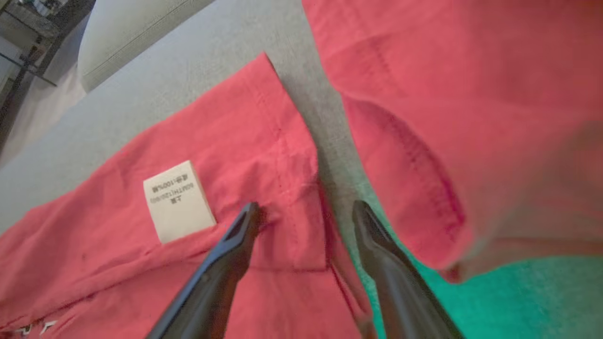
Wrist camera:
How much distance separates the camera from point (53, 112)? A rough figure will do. ~62 in
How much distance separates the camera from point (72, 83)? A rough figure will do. ~63 in
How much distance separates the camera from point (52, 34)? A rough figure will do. ~73 in
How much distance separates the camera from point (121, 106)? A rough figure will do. ~9 in
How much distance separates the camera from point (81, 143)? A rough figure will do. ~9 in
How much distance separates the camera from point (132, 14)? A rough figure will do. ~16 in
